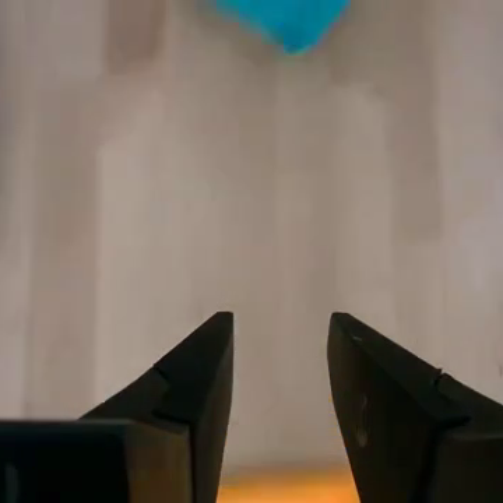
What's the straight-line gap from fingertip to the teal towel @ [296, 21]? Don't use digits.
Three hundred sixteen millimetres.
